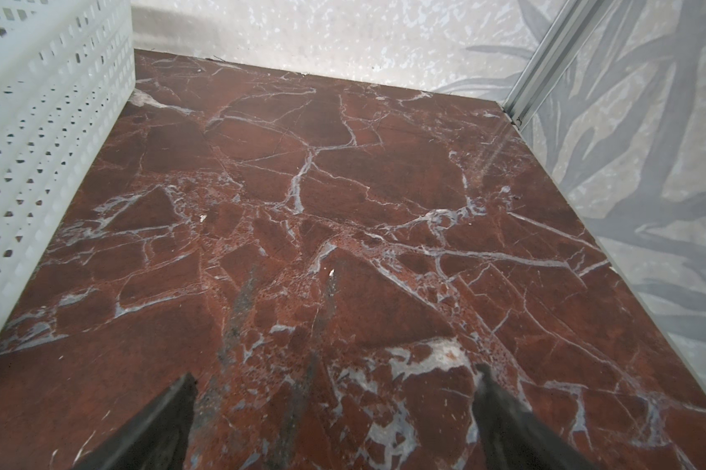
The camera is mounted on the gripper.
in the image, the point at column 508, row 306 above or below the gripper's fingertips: Above.
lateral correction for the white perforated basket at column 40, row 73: Left.
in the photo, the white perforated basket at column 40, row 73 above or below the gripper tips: Above.
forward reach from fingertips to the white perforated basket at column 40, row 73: 11 cm.
